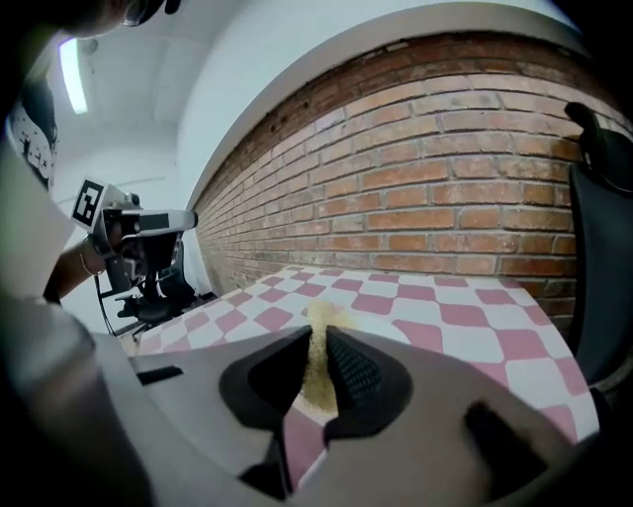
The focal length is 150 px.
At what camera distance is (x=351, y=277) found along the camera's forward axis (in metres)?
0.449

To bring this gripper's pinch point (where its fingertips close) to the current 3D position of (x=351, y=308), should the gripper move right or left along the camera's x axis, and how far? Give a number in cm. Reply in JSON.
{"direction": "right", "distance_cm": 7.5}

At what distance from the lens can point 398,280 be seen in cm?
37.3

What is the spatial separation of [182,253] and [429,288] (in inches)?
77.78

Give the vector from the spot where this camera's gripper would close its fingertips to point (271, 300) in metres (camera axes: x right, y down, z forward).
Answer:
(-0.123, 0.070, 0.279)

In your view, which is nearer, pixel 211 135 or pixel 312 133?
pixel 312 133

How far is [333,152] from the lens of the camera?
0.422 metres

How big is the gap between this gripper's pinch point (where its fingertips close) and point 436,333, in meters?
0.217

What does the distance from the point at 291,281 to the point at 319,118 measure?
574 mm

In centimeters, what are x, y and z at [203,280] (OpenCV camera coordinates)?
(-194.4, 43.0, 211.5)

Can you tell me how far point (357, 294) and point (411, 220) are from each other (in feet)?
0.788

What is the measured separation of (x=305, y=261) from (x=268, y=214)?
0.305 m

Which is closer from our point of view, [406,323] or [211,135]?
[406,323]

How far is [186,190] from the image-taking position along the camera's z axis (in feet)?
4.278

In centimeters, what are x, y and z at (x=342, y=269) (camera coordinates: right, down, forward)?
(8.3, 5.3, 52.5)

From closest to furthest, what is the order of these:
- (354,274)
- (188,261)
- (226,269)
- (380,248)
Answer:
1. (380,248)
2. (354,274)
3. (226,269)
4. (188,261)

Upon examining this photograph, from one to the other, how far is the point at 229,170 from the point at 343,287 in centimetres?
104.1

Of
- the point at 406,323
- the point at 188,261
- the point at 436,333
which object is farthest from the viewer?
the point at 188,261

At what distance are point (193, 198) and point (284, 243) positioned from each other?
150.4cm

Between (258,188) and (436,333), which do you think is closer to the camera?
(436,333)

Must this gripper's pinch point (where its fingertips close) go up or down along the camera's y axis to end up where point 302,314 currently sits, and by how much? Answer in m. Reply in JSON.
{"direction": "down", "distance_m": 0.075}

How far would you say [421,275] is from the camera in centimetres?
36.7

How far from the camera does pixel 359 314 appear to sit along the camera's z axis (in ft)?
0.904

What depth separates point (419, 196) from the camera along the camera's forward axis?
1.055 ft

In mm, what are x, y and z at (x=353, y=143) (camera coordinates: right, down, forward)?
(101, -331, 375)

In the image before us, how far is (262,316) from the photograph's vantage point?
0.316 metres

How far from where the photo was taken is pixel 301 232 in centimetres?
59.7
